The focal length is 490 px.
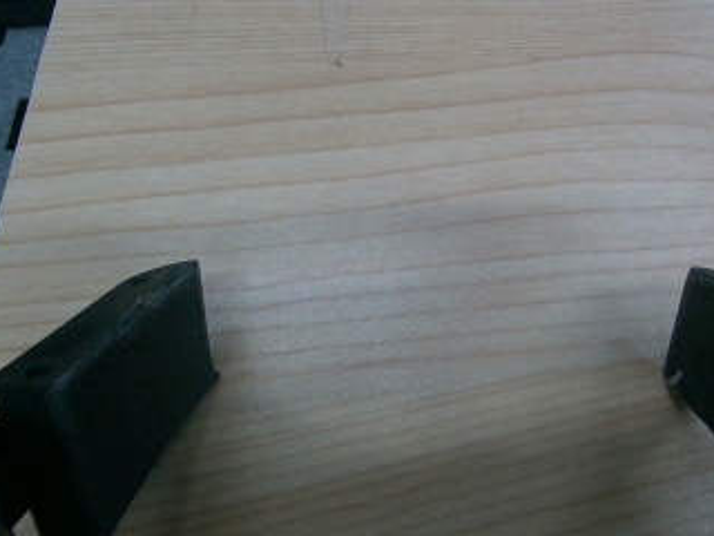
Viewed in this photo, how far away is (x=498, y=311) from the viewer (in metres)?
0.099

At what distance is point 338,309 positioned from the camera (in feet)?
0.334

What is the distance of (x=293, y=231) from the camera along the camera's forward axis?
4.35 inches

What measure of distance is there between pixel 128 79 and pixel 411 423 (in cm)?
11.5

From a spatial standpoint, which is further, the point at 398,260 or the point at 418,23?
the point at 418,23

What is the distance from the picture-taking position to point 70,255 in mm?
111

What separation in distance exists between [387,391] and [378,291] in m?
0.021

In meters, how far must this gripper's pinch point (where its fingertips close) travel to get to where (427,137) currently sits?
0.041

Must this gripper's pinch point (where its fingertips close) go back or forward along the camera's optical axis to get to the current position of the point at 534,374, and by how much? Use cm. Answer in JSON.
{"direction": "back", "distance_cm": 1.9}

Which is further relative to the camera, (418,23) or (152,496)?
(418,23)

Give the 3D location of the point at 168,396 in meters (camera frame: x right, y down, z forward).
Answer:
(-0.028, 0.019, 0.075)

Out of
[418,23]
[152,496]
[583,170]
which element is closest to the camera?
[152,496]

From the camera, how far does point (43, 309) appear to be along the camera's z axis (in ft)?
0.347

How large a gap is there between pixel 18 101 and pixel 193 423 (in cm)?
108.6

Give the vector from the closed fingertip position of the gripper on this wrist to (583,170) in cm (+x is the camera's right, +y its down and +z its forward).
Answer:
(3.7, -3.1, 0.1)

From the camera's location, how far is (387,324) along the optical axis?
100 mm

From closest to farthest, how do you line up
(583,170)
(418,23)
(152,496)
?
(152,496), (583,170), (418,23)

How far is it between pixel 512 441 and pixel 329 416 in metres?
0.035

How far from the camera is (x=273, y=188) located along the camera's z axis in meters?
0.116

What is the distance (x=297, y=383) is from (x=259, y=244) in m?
0.032

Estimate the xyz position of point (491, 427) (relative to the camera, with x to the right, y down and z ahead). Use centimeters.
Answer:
(2.6, 3.0, 9.0)

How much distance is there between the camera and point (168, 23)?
142 mm

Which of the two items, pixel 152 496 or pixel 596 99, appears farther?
pixel 596 99

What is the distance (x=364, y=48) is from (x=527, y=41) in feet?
0.151

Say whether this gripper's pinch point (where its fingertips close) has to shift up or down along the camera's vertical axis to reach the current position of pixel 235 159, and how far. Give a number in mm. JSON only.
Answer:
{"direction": "up", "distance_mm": 34}

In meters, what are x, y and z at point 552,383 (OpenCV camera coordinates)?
(0.038, 0.023, 0.092)

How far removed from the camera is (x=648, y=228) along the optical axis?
10.5 cm
